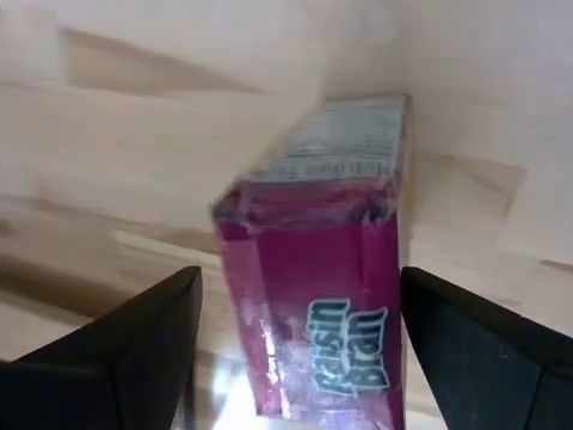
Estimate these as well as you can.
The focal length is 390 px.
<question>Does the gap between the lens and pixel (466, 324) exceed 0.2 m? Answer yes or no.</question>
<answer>no</answer>
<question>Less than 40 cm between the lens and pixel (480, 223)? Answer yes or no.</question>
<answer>yes</answer>
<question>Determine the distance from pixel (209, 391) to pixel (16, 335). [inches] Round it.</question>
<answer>Close to 6 in.</answer>
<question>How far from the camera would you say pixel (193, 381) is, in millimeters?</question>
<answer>Approximately 303 mm.</answer>
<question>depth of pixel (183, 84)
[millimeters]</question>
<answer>The depth is 212 mm.</answer>
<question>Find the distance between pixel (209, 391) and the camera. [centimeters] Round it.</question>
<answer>Roughly 30 cm from the viewpoint.</answer>
